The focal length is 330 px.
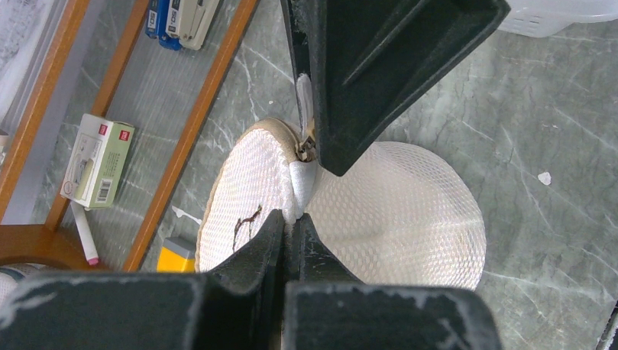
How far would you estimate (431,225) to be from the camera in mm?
202

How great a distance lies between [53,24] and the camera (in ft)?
0.949

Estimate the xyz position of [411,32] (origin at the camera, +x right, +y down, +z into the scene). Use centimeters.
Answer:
(3.5, -4.8, 11.2)

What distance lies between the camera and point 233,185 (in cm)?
21.6

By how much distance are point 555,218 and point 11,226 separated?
0.620m

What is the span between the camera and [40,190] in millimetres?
519

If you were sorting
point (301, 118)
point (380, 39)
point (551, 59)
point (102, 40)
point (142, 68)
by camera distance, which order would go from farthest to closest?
point (102, 40)
point (142, 68)
point (551, 59)
point (301, 118)
point (380, 39)

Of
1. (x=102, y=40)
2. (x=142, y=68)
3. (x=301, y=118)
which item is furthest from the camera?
(x=102, y=40)

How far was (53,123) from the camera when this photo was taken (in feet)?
1.684

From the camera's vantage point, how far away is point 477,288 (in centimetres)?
27.8

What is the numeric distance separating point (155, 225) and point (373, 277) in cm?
31.6

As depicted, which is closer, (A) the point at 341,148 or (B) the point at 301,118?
(A) the point at 341,148

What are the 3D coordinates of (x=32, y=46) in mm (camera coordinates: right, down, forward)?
(-251, -117, 296)

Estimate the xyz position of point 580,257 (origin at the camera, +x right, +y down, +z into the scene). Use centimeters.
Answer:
(21.2, 6.4, 25.4)

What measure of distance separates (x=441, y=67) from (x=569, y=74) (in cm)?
23.4

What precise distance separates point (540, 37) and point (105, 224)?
1.750ft

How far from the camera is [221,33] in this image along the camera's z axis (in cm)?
41.0

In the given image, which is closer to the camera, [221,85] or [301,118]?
[301,118]

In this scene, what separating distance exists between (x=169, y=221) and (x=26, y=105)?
18.9cm

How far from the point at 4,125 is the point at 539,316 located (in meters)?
0.491

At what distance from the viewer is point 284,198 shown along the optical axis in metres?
0.136

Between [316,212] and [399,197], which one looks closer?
[316,212]

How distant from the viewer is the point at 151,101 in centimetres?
44.5
